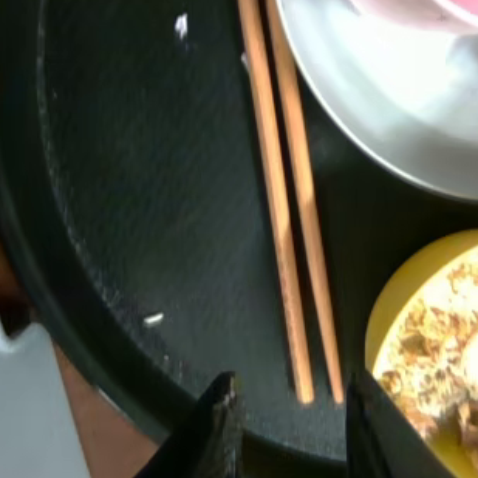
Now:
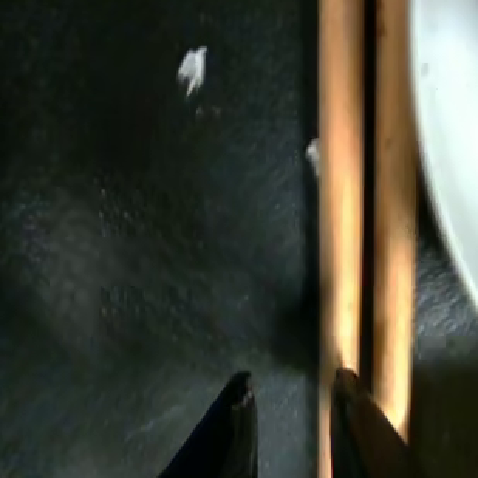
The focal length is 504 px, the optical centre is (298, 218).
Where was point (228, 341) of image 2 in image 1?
[213, 168]
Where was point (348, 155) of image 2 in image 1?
[260, 57]
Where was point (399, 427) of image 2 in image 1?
[310, 200]
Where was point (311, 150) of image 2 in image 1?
[242, 58]
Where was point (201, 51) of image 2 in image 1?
[184, 15]
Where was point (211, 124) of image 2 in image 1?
[192, 50]
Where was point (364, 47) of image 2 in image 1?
[261, 3]
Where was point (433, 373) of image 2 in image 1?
[325, 175]
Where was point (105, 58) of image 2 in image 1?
[137, 21]
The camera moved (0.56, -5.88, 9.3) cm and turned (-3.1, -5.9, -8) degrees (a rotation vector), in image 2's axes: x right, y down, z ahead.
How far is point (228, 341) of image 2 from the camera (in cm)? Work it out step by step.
Same point in image 1: (213, 168)
Lens distortion: small
Corrected for the turn = (213, 168) rotated by (3.1, 5.9, 8) degrees = (275, 133)
Shift in y = 133 - 341 = -208 px
Pixels from centre = 133 - 218 = -85 px
Depth = (focal length * move down - pixels from centre * move ahead) / shift = (504 * (-5.88) - (-85) * 9.3) / (-208) = (-2963.52 - (-790.5)) / (-208) = -2173.02 / (-208) = 10.4 cm
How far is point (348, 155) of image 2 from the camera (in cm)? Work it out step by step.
Same point in image 1: (260, 57)
Lens distortion: small
Corrected for the turn = (260, 57) rotated by (3.1, 5.9, 8) degrees = (337, 26)
Shift in y = 26 - 155 = -129 px
Pixels from centre = 26 - 218 = -192 px
Depth = (focal length * move down - pixels from centre * move ahead) / shift = (504 * (-5.88) - (-192) * 9.3) / (-129) = (-2963.52 - (-1785.6)) / (-129) = -1177.92 / (-129) = 9.1 cm
